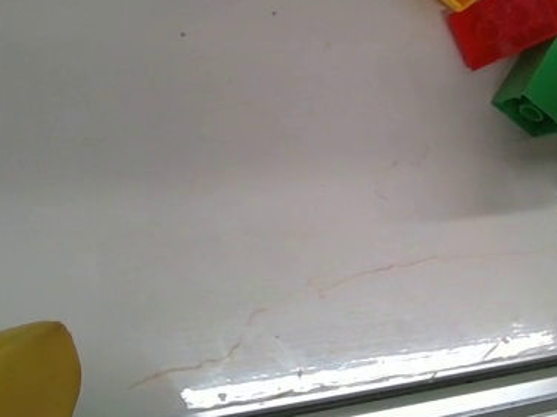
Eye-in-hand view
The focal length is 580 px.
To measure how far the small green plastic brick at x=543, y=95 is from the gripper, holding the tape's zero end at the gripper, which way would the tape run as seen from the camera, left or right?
right
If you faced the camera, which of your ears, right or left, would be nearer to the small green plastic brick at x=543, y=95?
left
